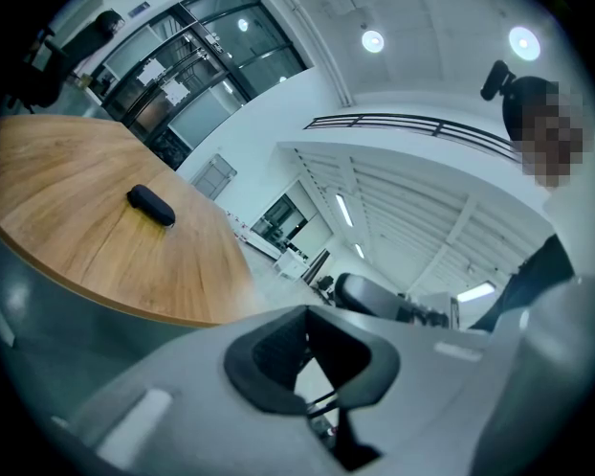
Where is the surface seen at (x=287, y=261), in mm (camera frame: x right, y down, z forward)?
(-284, 679, 4039)

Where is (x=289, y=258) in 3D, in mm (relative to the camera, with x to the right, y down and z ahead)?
(-230, 571, 4052)

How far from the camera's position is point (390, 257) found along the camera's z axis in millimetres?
3367

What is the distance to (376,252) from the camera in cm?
391.7

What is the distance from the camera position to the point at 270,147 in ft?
9.717

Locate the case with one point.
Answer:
(150, 204)

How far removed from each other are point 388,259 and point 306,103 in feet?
14.902

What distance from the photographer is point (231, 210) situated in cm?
326.7

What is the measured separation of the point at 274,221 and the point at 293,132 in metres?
2.670

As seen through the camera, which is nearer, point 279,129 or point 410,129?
point 410,129

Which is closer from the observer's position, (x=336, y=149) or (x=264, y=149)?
(x=336, y=149)

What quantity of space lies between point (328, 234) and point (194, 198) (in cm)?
556.2

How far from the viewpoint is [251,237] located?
3816 millimetres

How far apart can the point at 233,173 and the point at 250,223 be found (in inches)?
53.21

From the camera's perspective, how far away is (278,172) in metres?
3.404

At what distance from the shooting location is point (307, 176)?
12.424 feet

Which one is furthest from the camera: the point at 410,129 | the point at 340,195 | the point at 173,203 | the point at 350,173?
the point at 340,195

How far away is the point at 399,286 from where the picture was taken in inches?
163.39
